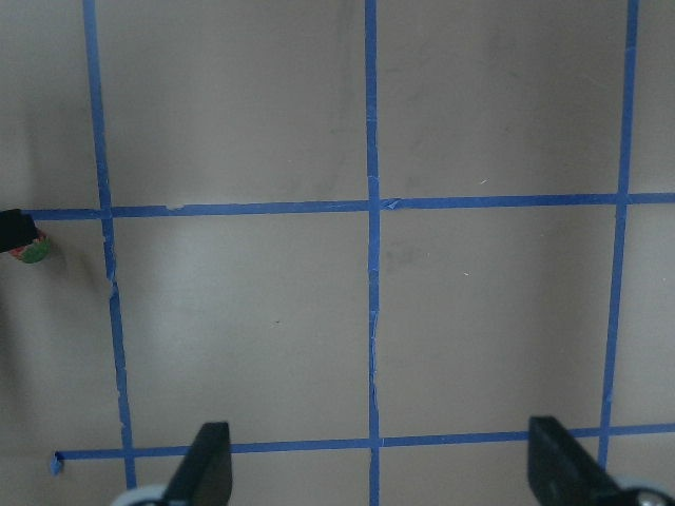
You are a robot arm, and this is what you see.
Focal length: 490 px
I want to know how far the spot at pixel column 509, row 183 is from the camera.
0.454 m
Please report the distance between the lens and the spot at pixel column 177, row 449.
0.481 m
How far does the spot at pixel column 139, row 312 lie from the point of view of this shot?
0.458 m
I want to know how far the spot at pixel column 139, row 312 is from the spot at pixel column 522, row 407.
0.385 m
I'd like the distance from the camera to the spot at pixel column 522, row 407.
0.490 m
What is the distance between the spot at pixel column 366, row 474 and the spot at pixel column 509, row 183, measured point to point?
0.319 m
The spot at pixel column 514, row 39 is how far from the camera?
0.434 m
